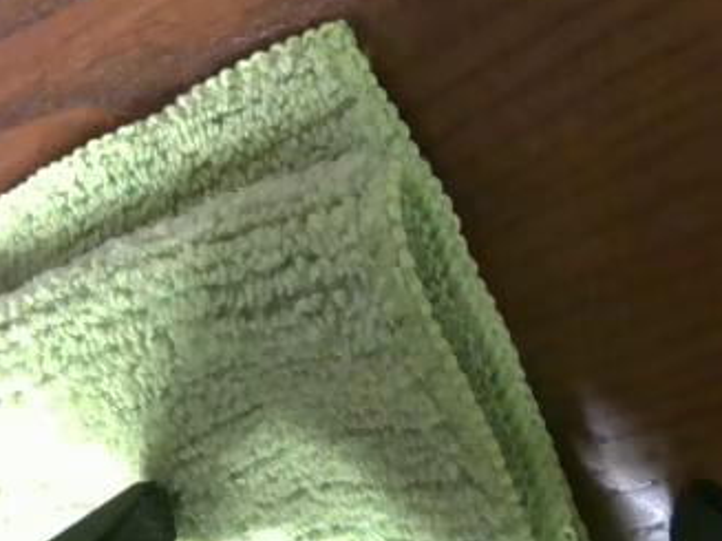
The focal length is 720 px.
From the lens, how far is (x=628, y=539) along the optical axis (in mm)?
100

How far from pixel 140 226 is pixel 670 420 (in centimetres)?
8.0

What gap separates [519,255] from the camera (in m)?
0.10

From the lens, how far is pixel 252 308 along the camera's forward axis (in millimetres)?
99

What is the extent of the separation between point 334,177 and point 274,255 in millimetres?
13

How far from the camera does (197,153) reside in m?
0.10

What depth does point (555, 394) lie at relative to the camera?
0.10m

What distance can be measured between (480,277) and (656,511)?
1.62 inches

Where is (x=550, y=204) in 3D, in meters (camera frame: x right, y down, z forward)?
(0.026, -0.009, 0.096)

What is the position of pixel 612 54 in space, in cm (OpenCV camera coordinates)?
(3.2, -2.8, 8.9)

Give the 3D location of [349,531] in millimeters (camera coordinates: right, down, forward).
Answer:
(-1, 37, 103)

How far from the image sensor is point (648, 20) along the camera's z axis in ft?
0.28

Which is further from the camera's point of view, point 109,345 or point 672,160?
point 109,345

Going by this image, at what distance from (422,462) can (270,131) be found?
49 millimetres

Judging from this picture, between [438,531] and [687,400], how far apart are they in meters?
0.04

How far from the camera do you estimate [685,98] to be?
0.09 m

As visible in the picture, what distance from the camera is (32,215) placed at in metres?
0.12

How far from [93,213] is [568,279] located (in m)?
0.07

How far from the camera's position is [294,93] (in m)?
0.10
